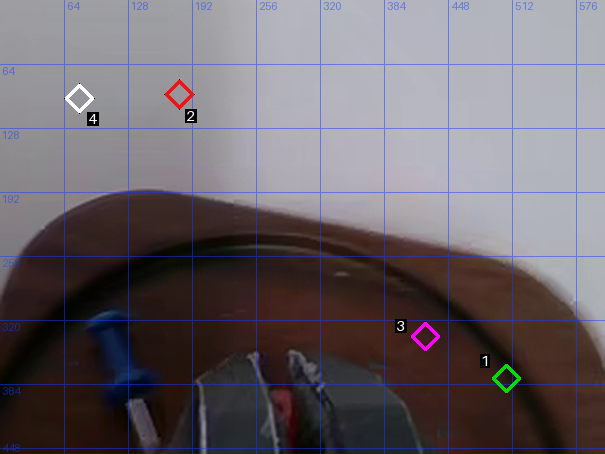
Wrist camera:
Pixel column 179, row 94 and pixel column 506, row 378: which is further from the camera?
pixel column 179, row 94
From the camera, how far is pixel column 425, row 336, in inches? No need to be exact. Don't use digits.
five inches
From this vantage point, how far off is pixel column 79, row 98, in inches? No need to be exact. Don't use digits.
six inches
